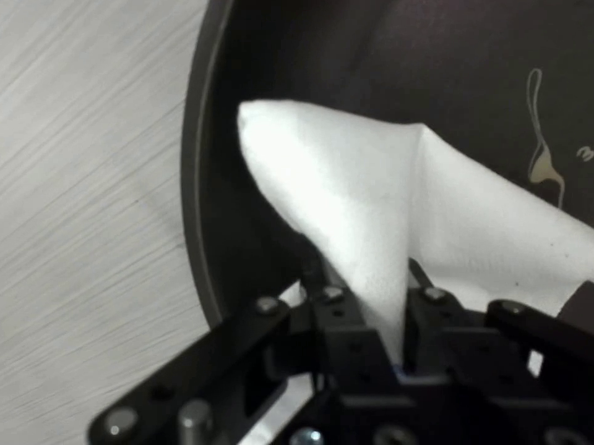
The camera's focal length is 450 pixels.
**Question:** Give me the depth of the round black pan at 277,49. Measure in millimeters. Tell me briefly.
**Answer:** Looking through the camera, the round black pan at 277,49 is about 150 millimeters away.

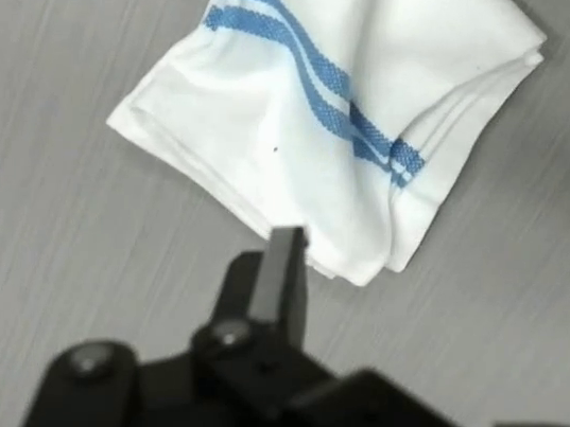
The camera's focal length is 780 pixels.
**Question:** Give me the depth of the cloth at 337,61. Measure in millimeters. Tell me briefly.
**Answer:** Looking through the camera, the cloth at 337,61 is about 318 millimeters away.

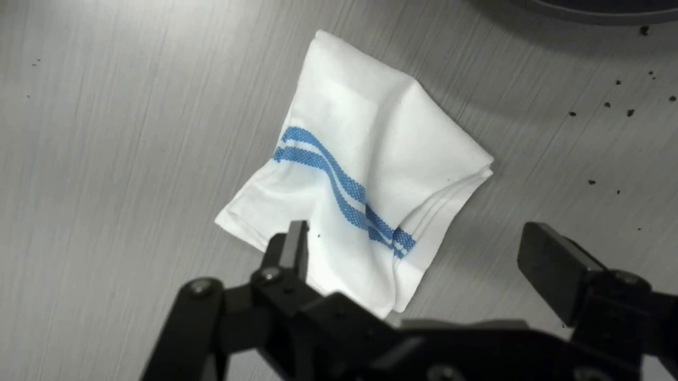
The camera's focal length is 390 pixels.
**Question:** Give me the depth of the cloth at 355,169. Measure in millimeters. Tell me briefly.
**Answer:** Looking through the camera, the cloth at 355,169 is about 250 millimeters away.

